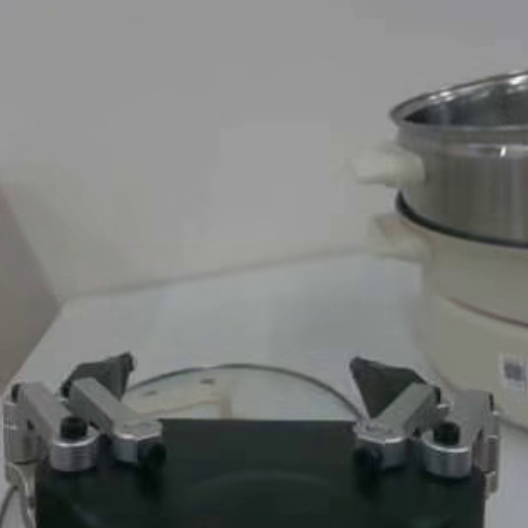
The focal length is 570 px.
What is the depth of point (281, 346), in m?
0.578
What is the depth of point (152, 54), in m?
0.712
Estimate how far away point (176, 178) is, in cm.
75.6
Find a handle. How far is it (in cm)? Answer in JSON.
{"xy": [389, 167], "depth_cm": 41.2}
